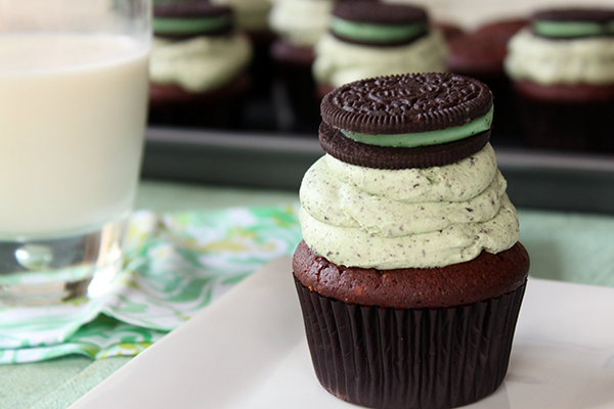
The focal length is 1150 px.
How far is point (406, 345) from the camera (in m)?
0.31
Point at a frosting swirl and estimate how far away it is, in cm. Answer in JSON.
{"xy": [407, 214], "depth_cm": 30.1}
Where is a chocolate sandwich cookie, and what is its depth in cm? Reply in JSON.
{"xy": [407, 120], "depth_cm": 29.2}
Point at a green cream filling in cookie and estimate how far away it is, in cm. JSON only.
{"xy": [425, 136], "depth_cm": 29.6}
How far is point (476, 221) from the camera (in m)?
0.31
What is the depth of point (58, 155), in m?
0.37
